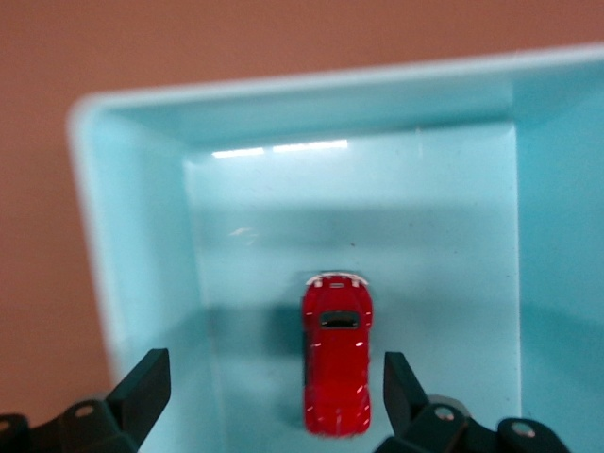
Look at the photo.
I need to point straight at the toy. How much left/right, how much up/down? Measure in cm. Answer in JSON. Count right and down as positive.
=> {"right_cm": 3.0, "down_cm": 2.6}
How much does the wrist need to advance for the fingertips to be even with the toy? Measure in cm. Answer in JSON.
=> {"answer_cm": 4.1}
